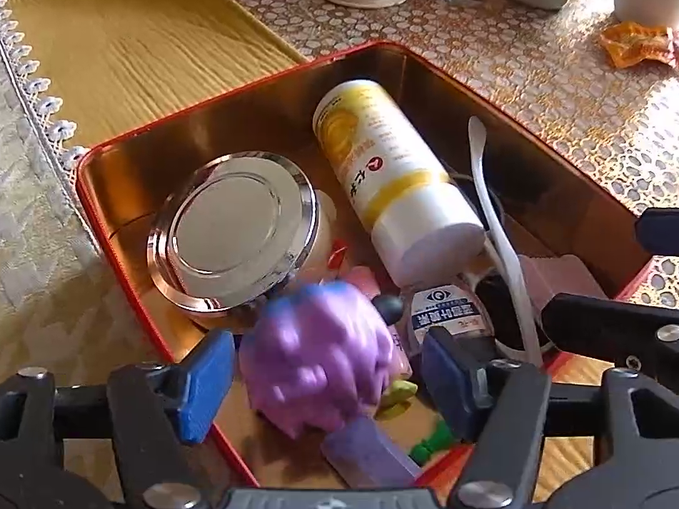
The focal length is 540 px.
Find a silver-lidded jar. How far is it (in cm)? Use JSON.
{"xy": [232, 227], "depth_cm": 21.2}
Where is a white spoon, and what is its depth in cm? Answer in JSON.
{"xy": [496, 230], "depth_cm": 21.0}
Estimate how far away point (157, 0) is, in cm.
42.6
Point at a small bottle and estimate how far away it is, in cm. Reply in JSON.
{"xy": [445, 310], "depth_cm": 20.8}
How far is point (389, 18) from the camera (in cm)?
43.0
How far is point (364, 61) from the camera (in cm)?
27.6
